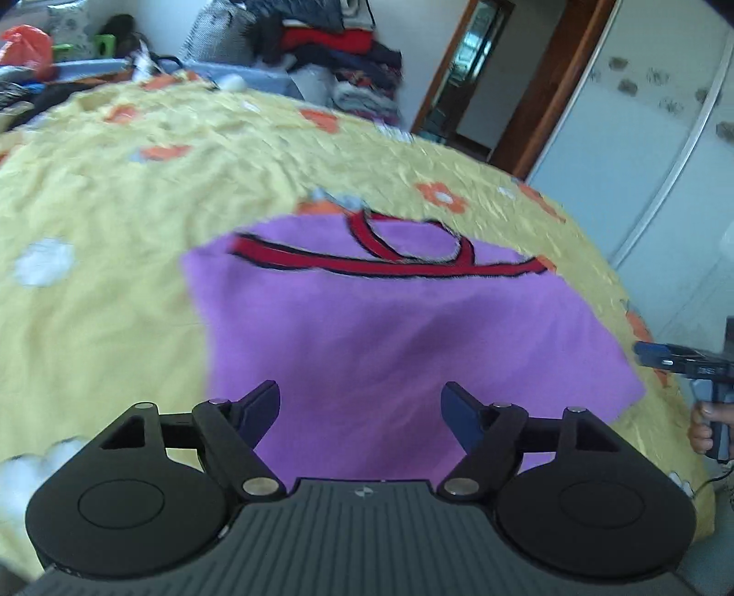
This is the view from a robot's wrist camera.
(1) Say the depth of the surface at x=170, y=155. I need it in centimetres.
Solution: About 36.7 cm
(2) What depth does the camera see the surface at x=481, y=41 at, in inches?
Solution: About 116.6 in
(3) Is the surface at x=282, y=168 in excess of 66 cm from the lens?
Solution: No
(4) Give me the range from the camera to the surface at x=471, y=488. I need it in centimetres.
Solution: About 5.8 cm
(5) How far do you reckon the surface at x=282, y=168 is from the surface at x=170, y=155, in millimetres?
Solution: About 157 mm
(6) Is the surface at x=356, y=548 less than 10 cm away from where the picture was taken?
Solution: Yes
